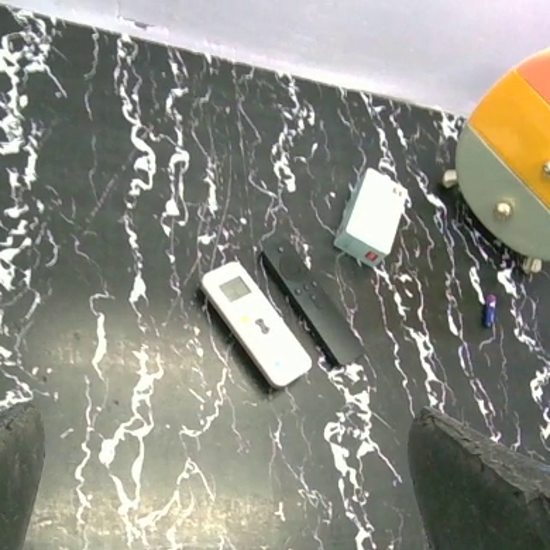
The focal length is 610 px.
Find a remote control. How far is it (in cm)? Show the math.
Position in the image: (255, 323)
Opposite edges: (217, 269), (296, 379)
Apparent span = √((296 − 217)² + (379 − 269)²) = 135 px
Actual span ≈ 13.2 cm
Depth = focal length × actual span ÷ apparent span = 610 × 13.2 ÷ 135 = 59.6 cm
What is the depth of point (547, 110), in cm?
66.0
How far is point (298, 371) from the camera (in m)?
0.580
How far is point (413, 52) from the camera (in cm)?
83.0
